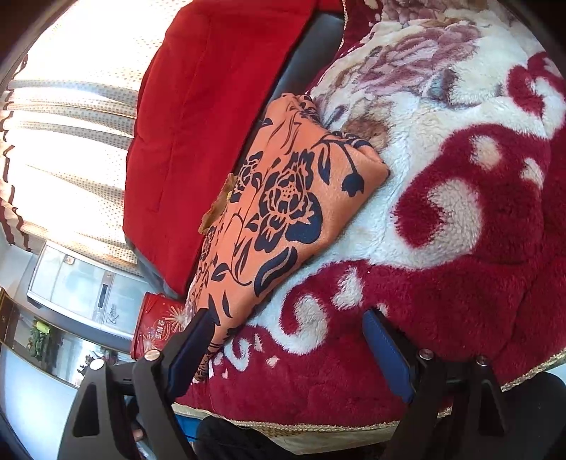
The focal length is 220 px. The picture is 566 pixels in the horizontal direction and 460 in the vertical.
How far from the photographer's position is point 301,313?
147 mm

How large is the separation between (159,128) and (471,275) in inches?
30.94

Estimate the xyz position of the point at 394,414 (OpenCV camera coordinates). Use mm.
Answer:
(53, 82, 72)

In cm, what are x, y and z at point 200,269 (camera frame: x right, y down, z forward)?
(-14.3, 3.9, 34.1)

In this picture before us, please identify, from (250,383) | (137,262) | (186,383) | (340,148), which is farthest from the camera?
(137,262)

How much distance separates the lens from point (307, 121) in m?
0.15

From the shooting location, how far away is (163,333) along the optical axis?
0.72m

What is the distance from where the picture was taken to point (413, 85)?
10.3 centimetres

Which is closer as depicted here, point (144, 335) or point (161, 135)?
point (161, 135)

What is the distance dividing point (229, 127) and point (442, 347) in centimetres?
55.7

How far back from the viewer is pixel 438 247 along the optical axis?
0.08 m

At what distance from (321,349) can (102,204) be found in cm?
142.2

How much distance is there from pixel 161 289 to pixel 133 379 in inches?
54.43

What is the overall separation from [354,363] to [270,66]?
1.715 ft

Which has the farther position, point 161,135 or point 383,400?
point 161,135

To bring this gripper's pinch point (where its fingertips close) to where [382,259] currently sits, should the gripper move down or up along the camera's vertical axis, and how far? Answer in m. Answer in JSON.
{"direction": "up", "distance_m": 0.030}

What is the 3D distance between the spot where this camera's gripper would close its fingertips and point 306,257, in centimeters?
3.4

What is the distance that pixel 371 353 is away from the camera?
97 mm

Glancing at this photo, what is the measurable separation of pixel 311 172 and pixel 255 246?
69 millimetres

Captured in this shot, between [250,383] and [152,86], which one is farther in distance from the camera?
[152,86]

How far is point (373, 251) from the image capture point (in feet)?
0.37

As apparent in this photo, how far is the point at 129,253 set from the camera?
126.2cm

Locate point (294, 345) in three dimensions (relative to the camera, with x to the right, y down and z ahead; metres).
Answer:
(0.006, 0.072, 0.145)

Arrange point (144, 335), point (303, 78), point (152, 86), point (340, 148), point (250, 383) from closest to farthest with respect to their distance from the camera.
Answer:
point (340, 148) < point (250, 383) < point (303, 78) < point (152, 86) < point (144, 335)

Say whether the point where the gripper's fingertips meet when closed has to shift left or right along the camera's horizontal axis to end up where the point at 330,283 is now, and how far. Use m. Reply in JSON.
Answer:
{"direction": "right", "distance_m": 0.027}

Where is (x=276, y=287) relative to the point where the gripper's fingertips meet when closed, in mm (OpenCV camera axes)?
(-9, -3, 46)

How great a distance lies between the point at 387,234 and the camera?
0.349 ft
